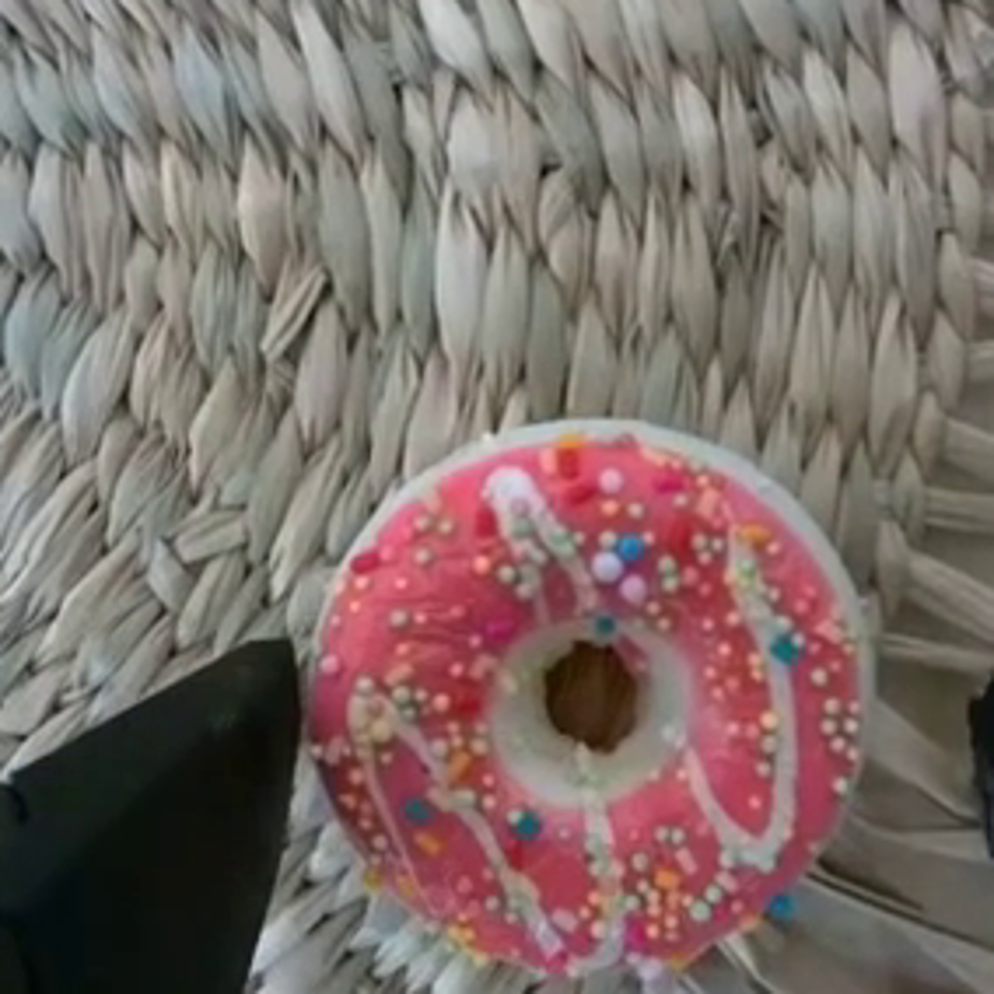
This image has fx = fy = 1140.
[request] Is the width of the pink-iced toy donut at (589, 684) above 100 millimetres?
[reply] no
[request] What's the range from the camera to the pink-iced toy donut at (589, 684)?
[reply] 0.102 metres
